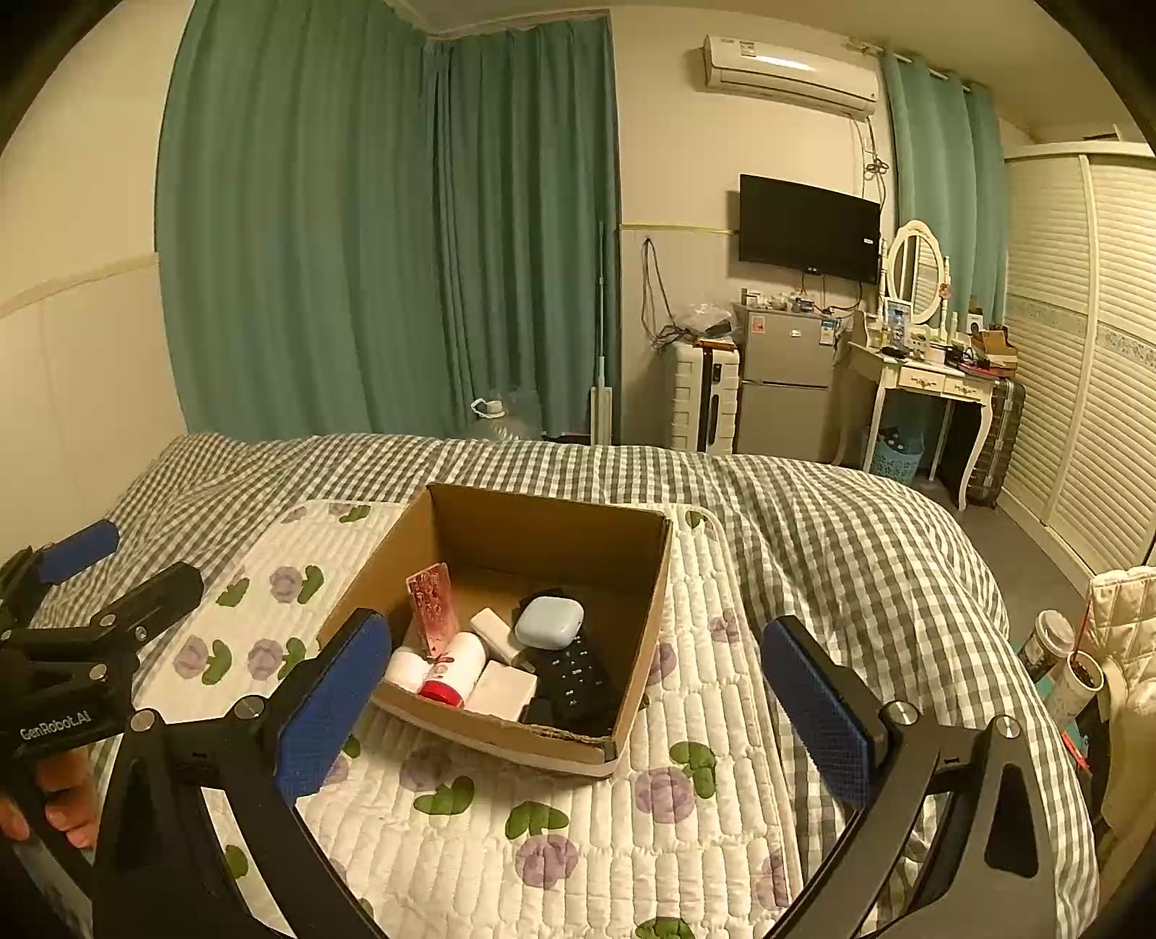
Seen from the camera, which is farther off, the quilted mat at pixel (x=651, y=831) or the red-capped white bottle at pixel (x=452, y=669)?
The red-capped white bottle is deeper.
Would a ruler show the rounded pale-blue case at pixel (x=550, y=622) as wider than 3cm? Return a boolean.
true
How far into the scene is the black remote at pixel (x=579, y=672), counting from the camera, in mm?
Looks like 303mm.
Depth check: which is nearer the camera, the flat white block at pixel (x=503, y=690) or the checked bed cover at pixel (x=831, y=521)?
It's the flat white block.
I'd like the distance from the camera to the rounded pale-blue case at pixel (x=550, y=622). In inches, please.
Maybe 13.1in.
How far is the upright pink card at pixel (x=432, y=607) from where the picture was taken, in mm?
340mm from the camera.
